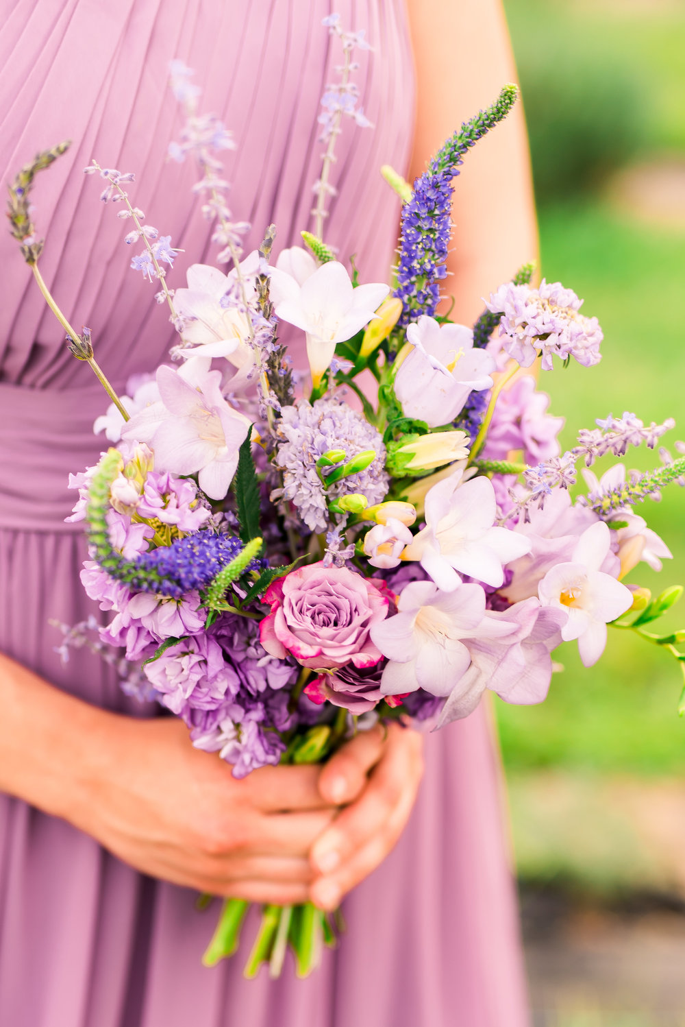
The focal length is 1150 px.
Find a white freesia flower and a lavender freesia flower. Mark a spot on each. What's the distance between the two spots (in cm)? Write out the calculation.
White freesia flower: pixel (587, 593), depth ≈ 45.9 cm
Lavender freesia flower: pixel (431, 637), depth ≈ 44.6 cm
Offset in the image plane ≈ 6.5 cm
Depth offset = 45.9 − 44.6 = 1.3 cm
Distance = √(offset in the image plane² + depth offset²) = √(6.5² + 1.3²) = 6.6 cm
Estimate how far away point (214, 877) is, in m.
0.609
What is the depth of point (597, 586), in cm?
45.5
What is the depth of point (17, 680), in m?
0.612
